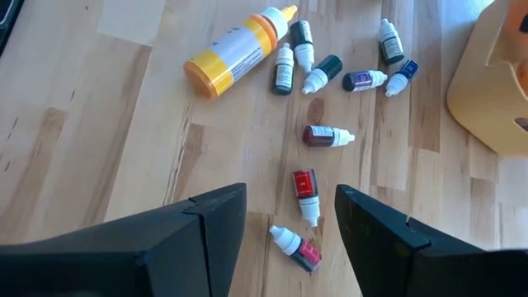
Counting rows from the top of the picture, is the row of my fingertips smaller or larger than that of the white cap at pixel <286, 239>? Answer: Smaller
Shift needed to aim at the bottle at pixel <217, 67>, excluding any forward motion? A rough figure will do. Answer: Left 49mm; up 43mm
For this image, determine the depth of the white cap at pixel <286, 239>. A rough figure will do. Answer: 215mm
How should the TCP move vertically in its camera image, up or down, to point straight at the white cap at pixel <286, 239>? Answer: Down
